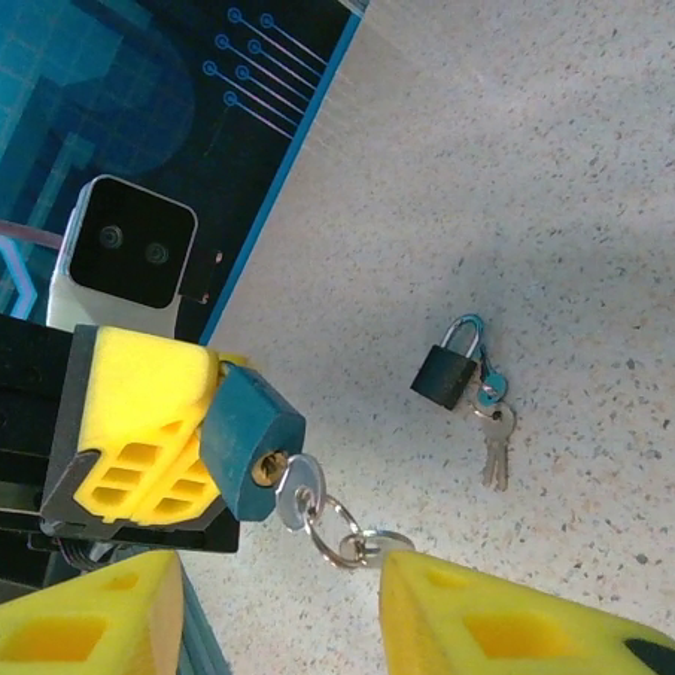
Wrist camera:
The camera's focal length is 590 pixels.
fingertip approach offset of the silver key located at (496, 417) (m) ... 0.165
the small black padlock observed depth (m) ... 0.300
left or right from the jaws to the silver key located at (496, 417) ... right
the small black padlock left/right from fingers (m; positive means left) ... -0.087
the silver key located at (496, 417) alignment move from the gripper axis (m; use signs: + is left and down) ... -0.103, 0.071
